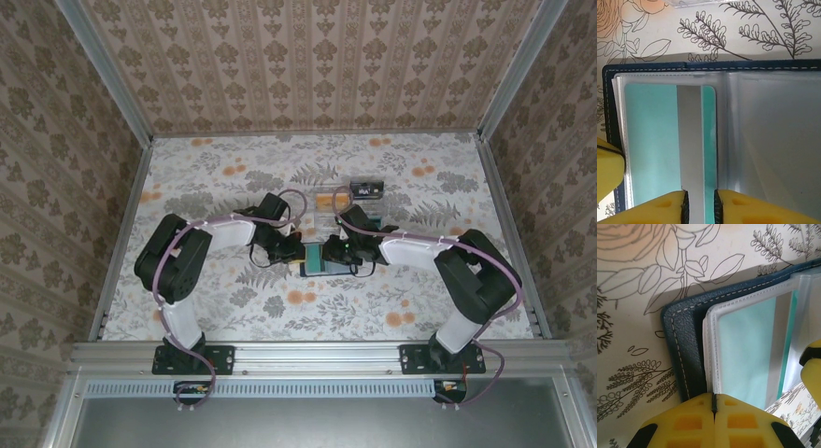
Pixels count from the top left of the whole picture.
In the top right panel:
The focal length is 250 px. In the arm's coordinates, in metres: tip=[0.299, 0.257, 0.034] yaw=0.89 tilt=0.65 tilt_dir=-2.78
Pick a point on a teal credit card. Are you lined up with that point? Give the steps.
Teal credit card: at (653, 145)
Going straight down, the gripper lands at: (714, 190)
Gap right in the picture ≈ -0.036 m
Gap up in the picture ≈ 0.014 m
Picture right, in the arm's axes = (cos(yaw), sin(yaw)) = (cos(0.89), sin(0.89)) = (0.629, 0.777)
Picture up, in the arm's axes = (-sin(yaw), cos(yaw)) = (-0.777, 0.629)
Move = gap right · picture right + gap up · picture up = -0.036 · (0.629, 0.777) + 0.014 · (-0.777, 0.629) = (-0.034, -0.019) m
Target = tip + move = (0.299, 0.257) + (-0.034, -0.019) = (0.265, 0.238) m
Distance to move = √((-0.034)² + (-0.019)²) = 0.039 m
Lined up (within 0.02 m)? 0.039 ≥ 0.02, so no
